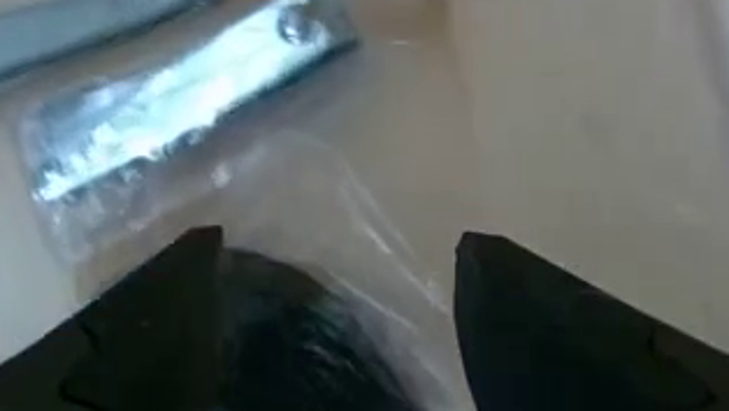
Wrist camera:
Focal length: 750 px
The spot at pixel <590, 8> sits 14 centimetres from the camera.
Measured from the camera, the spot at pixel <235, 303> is 14 centimetres away.
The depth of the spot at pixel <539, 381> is 8 centimetres.
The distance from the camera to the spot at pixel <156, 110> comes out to 15 centimetres.
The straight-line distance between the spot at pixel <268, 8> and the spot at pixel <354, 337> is 6 centimetres.
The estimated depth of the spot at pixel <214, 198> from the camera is 15 centimetres.
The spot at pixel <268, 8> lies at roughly 14 centimetres from the camera.
